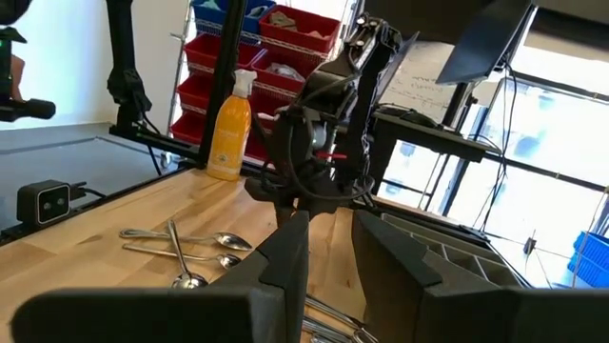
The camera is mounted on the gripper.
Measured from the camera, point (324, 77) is 44.8 centimetres away.
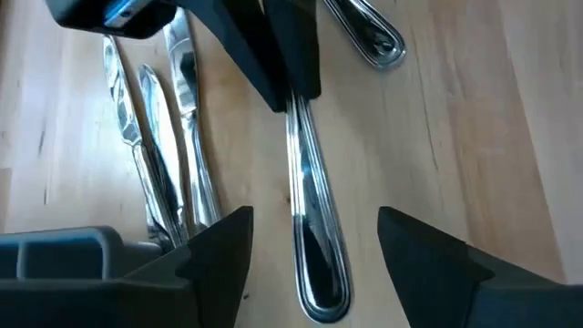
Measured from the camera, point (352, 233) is 14.4 centimetres away.
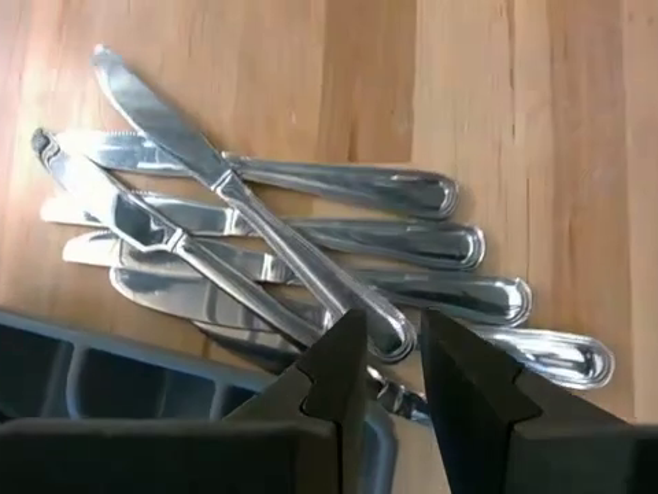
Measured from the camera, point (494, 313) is 17.9 centimetres away.
